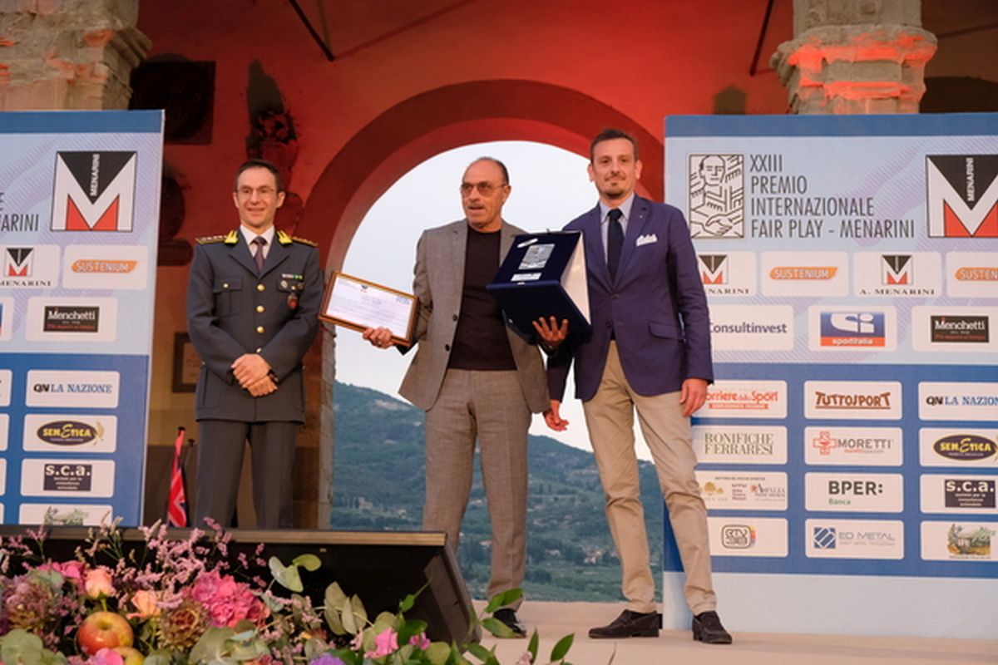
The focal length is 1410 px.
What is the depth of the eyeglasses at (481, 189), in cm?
517.1
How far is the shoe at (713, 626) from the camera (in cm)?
490.4
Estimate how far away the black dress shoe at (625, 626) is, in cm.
500.6
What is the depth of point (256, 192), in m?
5.321
